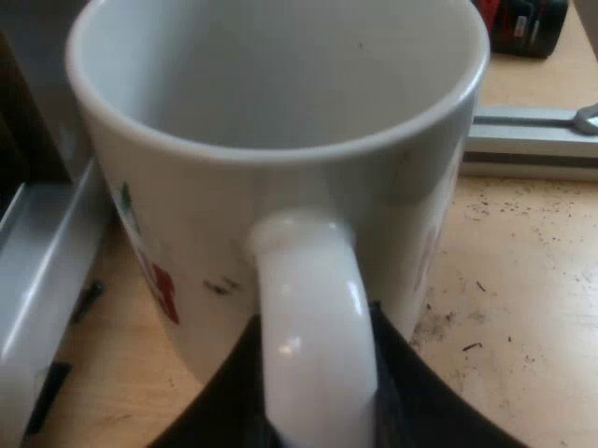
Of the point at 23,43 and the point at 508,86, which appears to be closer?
the point at 23,43

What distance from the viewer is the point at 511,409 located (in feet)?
0.84

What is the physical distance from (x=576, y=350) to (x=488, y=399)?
52mm

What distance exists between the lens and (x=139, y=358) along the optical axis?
279mm

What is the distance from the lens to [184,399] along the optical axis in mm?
264

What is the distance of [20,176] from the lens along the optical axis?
27.0 centimetres

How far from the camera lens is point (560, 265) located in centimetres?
30.7

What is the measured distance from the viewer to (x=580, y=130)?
1.074 feet

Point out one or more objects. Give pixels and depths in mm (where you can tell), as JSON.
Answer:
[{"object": "silver bar", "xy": [533, 140], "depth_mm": 324}, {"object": "white mug", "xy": [187, 233]}, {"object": "wooden table", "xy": [523, 308], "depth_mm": 290}]

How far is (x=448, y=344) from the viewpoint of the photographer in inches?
10.94

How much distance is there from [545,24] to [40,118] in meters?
0.33

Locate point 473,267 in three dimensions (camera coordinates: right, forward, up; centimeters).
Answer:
(8.9, 30.8, -1.8)

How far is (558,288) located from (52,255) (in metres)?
0.25

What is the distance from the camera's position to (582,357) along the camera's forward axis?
0.27 m

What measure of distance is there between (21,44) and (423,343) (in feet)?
0.73

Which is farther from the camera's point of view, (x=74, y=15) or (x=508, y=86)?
(x=508, y=86)

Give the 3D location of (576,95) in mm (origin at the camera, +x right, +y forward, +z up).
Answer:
(186, 397, 96)
